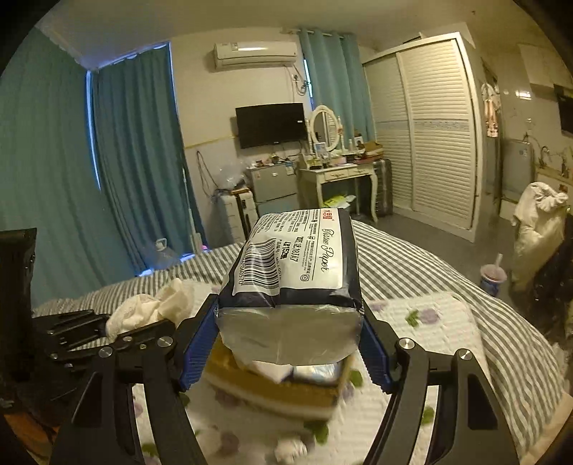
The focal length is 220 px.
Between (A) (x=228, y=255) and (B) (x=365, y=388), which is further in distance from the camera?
(A) (x=228, y=255)

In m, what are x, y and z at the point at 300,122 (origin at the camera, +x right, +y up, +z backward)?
(0.157, 1.262, -2.133)

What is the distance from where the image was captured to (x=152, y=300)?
0.16 meters

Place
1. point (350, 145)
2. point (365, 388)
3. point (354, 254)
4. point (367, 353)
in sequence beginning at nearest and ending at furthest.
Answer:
point (367, 353) < point (354, 254) < point (365, 388) < point (350, 145)

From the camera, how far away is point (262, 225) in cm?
14.1

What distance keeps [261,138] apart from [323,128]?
0.73 m

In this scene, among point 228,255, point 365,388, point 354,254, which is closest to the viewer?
point 354,254

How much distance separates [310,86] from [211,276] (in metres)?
2.43

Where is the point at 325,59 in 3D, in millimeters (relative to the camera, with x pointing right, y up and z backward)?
(470, 2141, -1938)

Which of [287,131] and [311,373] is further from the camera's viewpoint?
[287,131]

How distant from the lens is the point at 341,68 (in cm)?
203.4

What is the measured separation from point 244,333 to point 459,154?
232.7cm

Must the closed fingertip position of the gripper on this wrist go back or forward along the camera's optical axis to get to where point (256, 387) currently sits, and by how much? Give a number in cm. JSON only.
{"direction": "forward", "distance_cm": 9.0}

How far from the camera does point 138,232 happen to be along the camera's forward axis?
1934 millimetres

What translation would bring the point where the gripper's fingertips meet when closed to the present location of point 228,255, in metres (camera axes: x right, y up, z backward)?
(-0.182, -0.013, -0.548)

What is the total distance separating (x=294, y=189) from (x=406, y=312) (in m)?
1.78

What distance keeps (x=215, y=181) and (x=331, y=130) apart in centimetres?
140.7

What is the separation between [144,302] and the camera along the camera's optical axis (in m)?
0.15

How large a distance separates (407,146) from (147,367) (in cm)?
272.4

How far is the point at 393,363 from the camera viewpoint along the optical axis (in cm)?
6.3

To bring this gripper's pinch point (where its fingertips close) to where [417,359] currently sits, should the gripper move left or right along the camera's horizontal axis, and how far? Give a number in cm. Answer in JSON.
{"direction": "right", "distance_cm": 4.6}

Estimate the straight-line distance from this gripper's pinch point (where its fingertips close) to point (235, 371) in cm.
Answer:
16.5

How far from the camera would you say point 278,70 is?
6.229ft

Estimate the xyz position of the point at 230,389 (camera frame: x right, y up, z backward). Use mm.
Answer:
(-80, -215, -257)

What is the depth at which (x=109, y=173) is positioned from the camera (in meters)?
1.60

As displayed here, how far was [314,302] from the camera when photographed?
0.300ft
